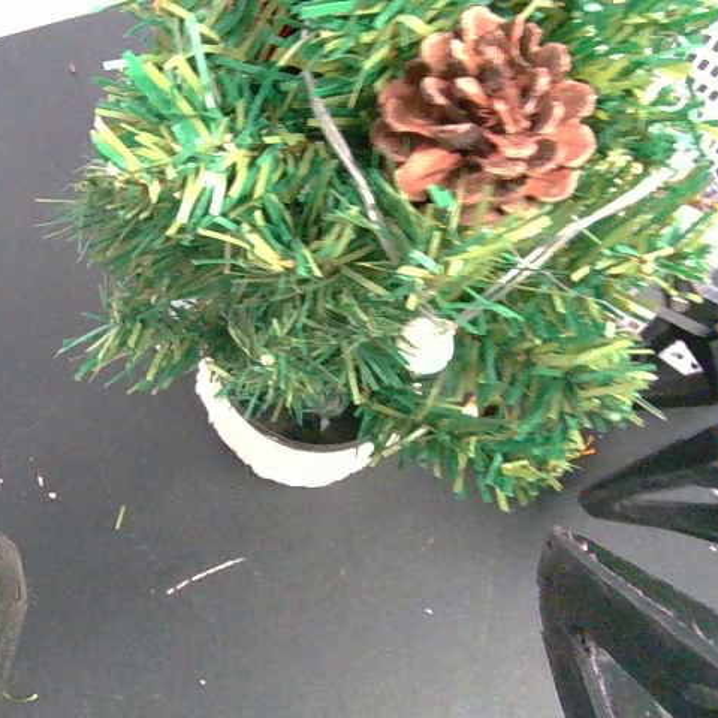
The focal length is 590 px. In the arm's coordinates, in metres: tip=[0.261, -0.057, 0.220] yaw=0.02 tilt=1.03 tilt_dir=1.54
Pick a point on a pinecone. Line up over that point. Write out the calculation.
Pinecone: at (482, 115)
Going straight down, the gripper lands at: (248, 680)
Gap right in the picture ≈ 0.034 m
Gap up in the picture ≈ 0.075 m
Picture right, in the arm's axes = (cos(yaw), sin(yaw)) = (cos(0.02), sin(0.02)) = (1.000, 0.020)
Picture up, in the arm's axes = (-sin(yaw), cos(yaw)) = (-0.020, 1.000)
Move = gap right × picture right + gap up × picture up = 0.034 × (1.000, 0.020) + 0.075 × (-0.020, 1.000) = (0.033, 0.076) m
New position = tip + move = (0.261, -0.057) + (0.033, 0.076) = (0.294, 0.019) m
Length of the move = √(0.033² + 0.076²) = 0.083 m
Already lined up (within 0.02 m)? 0.083 ≥ 0.02, so no
